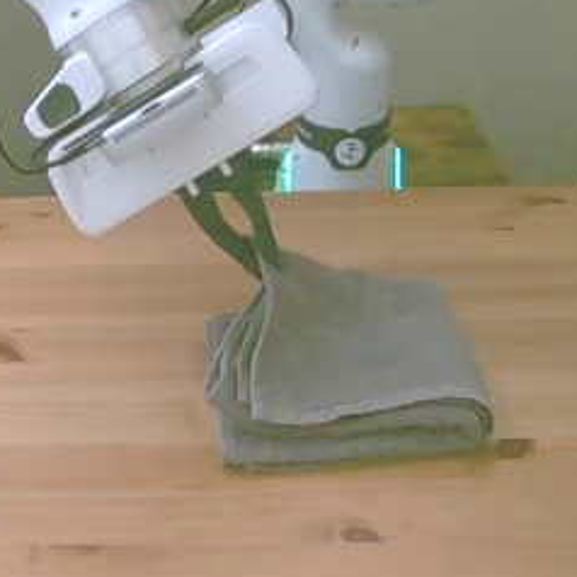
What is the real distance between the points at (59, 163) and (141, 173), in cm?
5.9
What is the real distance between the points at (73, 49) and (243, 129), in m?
0.129
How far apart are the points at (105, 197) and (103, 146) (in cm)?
3.7
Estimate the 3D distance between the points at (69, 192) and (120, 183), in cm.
3.7
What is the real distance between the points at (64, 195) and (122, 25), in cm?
13.0
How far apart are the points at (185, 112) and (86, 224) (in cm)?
10.9
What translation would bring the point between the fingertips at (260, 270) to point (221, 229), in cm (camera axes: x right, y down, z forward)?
-3.0, -3.0, -2.1
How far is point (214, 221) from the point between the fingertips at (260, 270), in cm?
5.5
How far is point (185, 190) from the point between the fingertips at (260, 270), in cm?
8.7
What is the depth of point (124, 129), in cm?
67.6
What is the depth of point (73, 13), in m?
0.627
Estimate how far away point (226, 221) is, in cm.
70.1
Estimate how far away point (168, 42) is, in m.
0.641
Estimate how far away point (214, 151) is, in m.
0.678
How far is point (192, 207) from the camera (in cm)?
69.8
